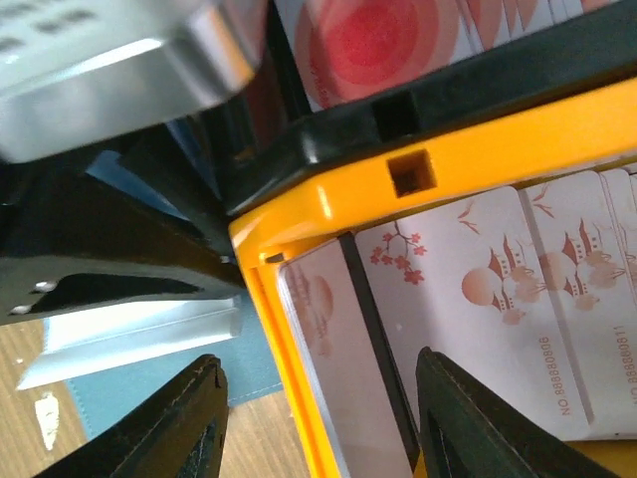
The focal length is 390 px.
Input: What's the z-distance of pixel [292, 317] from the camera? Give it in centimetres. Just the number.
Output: 9.7
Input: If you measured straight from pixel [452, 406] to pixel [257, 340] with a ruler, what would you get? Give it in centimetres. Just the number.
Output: 9.9
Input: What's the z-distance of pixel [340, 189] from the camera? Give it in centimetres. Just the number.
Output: 6.7
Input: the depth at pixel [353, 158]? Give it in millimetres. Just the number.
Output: 67
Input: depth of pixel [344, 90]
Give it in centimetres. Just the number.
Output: 13.2
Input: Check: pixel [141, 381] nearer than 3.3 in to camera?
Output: no
